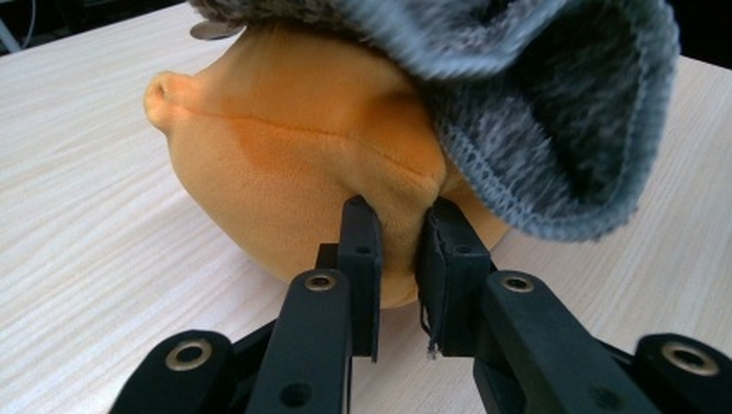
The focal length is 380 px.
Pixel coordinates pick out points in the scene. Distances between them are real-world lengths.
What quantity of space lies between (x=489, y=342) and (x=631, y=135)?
0.062 metres

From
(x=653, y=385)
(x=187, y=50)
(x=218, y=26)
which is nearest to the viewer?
(x=653, y=385)

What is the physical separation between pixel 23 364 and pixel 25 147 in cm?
15.8

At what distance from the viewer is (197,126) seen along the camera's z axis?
4.38 inches

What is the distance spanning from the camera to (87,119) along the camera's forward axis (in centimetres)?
26.0

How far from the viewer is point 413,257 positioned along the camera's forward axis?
0.331 ft

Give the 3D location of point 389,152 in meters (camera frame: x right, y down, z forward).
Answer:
(0.005, -0.013, 0.088)

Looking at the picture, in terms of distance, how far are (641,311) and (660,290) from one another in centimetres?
1.7

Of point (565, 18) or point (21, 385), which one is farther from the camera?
point (21, 385)

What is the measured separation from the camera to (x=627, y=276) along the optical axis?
0.585ft

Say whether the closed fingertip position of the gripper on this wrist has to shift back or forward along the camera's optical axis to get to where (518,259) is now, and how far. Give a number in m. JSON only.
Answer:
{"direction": "forward", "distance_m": 0.071}

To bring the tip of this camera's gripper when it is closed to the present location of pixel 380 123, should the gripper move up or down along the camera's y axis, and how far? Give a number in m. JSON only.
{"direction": "up", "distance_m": 0.027}

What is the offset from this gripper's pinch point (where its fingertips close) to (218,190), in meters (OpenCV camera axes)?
(-0.055, -0.013, 0.001)

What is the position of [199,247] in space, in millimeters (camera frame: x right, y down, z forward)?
(-84, 20, 188)

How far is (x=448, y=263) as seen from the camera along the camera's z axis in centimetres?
7.7

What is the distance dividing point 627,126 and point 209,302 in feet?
0.548

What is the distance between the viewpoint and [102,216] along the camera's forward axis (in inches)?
7.91

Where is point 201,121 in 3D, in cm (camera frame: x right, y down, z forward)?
(-4.9, -2.5, 11.1)

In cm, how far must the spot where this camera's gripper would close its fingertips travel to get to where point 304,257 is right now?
3.0

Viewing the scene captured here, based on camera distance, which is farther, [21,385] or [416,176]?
[21,385]

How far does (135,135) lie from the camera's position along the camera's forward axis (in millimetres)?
248

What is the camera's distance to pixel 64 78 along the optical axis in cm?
29.7

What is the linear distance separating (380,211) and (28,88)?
0.337m

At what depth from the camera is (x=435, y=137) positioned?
0.091 metres

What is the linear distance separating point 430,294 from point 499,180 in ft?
0.130

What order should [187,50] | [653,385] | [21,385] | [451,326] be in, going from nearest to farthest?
[653,385]
[451,326]
[21,385]
[187,50]

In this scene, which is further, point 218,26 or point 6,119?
point 218,26
